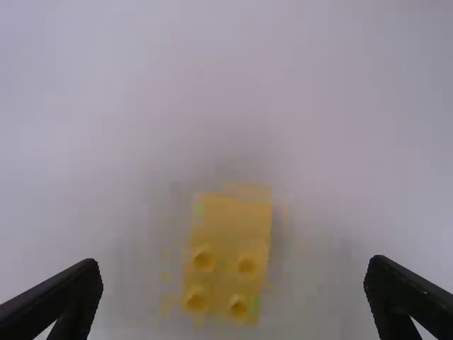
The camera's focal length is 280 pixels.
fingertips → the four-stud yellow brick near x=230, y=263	0.014 meters
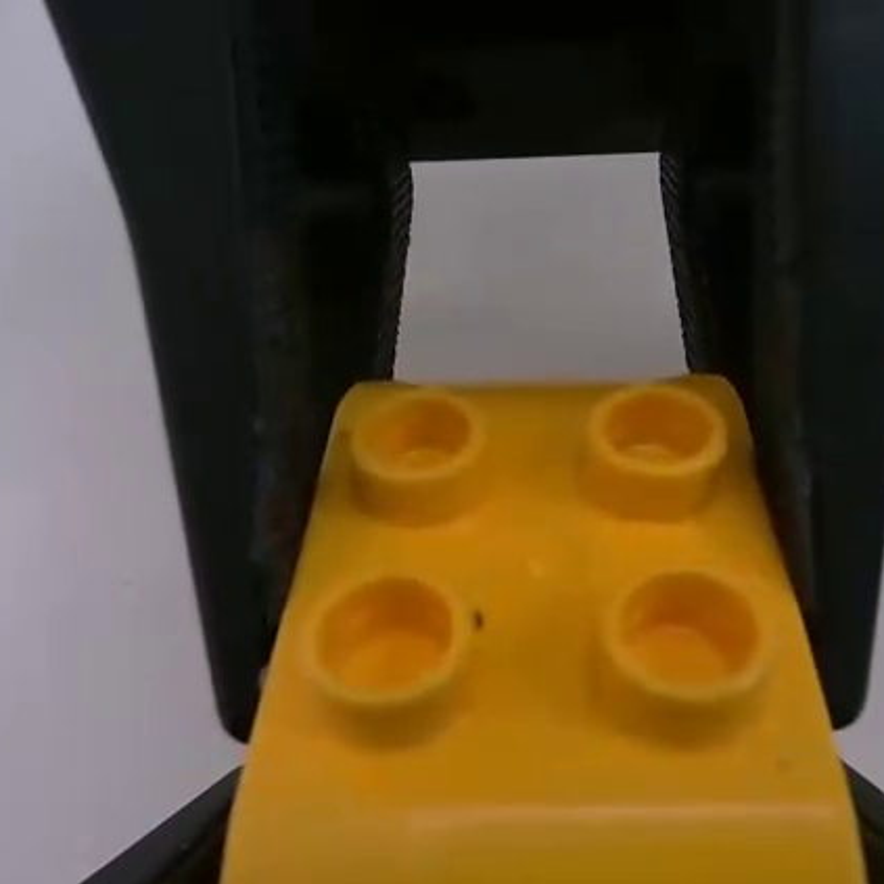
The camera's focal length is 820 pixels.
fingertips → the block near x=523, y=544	0.044 meters
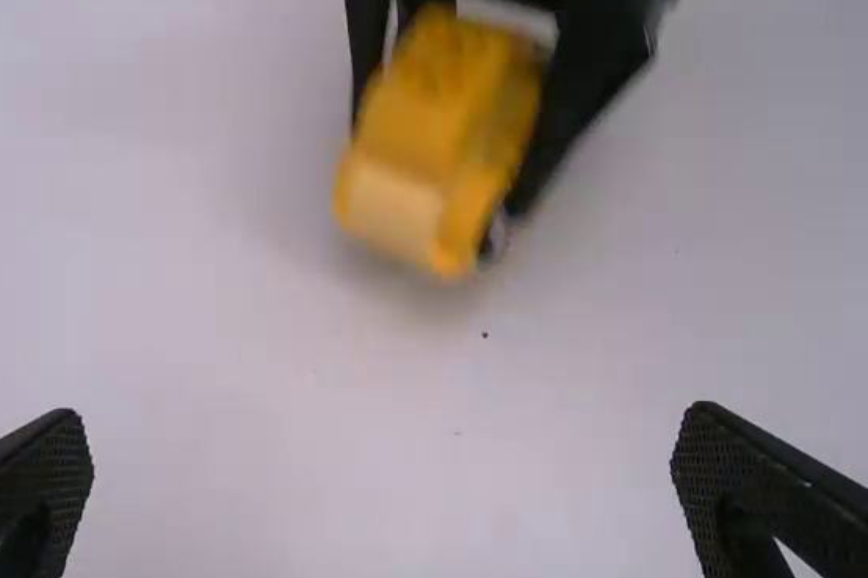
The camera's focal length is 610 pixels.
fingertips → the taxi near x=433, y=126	0.111 meters
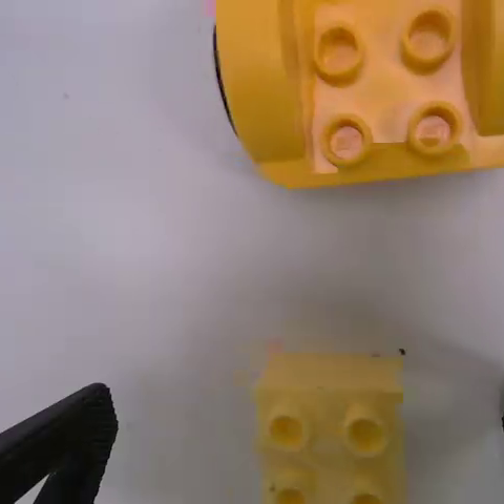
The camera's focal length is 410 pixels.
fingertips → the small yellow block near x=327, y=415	0.010 meters
